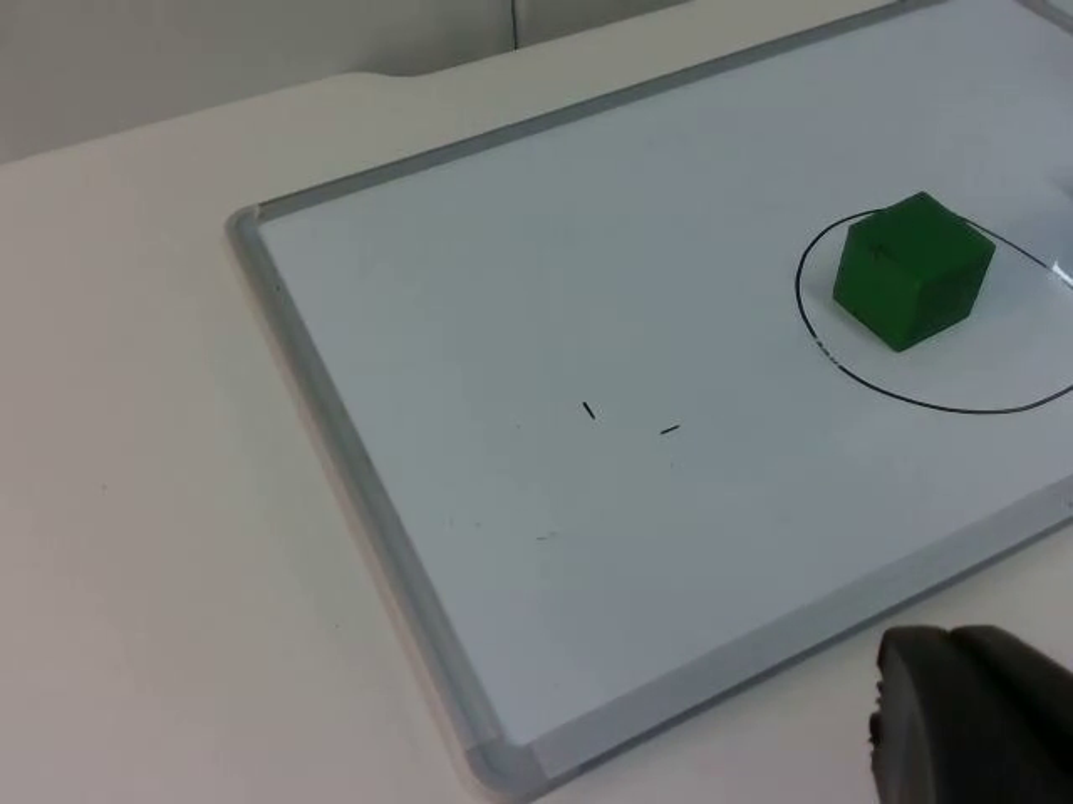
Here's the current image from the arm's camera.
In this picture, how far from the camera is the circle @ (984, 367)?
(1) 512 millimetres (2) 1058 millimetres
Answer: 1
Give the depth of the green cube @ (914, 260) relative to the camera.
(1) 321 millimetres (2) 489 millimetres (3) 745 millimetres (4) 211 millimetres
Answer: 2
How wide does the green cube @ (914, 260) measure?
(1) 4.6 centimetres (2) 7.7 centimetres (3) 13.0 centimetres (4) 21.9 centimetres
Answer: 2
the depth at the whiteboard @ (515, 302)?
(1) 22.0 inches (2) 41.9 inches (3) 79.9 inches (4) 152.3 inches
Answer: 1
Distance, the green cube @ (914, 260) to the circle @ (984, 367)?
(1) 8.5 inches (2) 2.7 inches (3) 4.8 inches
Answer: 2
